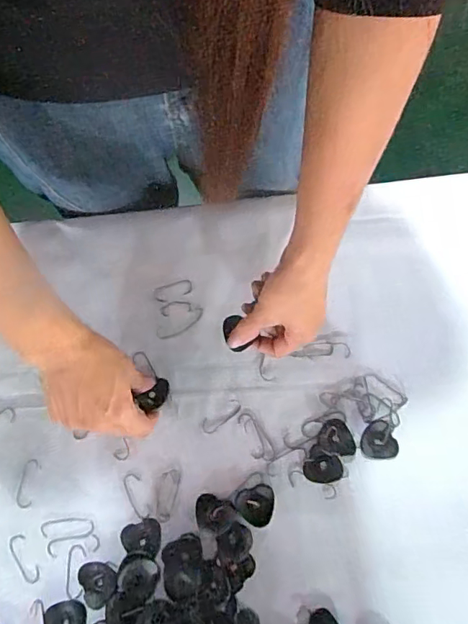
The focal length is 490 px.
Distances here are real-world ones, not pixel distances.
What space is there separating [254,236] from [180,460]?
0.236m

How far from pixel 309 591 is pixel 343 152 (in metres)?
0.384

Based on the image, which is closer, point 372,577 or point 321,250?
point 321,250

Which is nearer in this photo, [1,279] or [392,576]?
[1,279]

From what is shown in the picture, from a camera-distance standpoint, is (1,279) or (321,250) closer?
(1,279)

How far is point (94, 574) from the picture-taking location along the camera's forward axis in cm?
45.1

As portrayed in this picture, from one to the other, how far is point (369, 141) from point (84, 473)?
0.379 metres

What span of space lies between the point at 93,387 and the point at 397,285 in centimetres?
31.0

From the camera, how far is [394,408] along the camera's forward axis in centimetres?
49.6

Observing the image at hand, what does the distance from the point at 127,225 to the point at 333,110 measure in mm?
260

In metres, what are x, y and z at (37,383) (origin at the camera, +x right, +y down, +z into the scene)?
(-0.192, 0.069, 0.475)

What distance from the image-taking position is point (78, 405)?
39.6cm

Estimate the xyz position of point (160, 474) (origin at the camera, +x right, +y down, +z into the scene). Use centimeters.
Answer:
(-7.0, 15.2, 47.0)

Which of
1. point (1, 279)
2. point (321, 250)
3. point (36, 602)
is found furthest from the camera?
point (36, 602)

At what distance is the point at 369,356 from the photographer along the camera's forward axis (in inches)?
19.67

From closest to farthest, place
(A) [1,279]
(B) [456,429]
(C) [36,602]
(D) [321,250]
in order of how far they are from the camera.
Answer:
1. (A) [1,279]
2. (D) [321,250]
3. (C) [36,602]
4. (B) [456,429]

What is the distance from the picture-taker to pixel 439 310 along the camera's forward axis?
50.7 centimetres

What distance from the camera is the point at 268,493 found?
1.557ft

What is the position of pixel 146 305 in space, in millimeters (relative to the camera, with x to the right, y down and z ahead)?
(-90, -7, 494)

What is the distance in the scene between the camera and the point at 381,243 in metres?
0.496

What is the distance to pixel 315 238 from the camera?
0.360 metres

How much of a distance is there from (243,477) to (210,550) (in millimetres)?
69

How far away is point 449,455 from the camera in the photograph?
498 millimetres
